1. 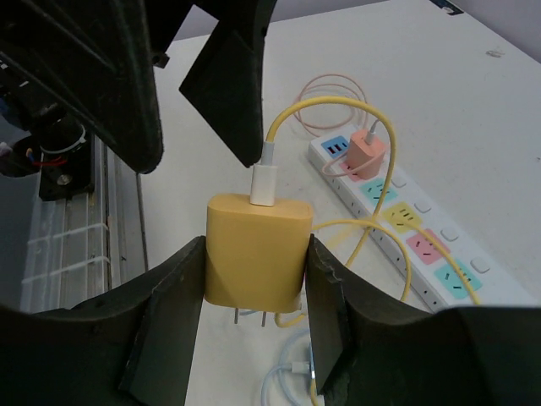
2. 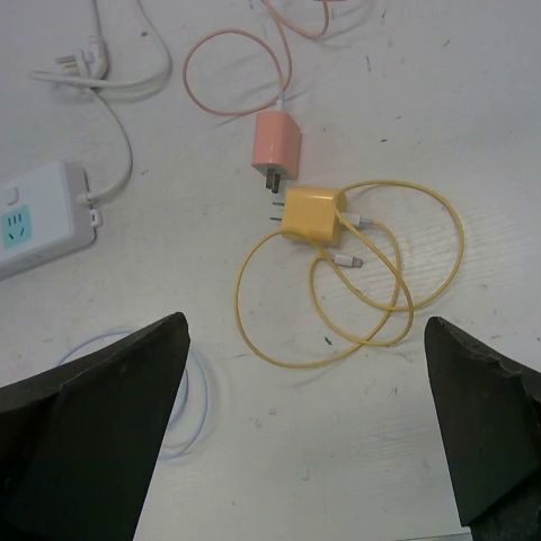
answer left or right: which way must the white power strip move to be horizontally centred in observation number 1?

Left

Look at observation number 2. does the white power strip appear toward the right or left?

Left

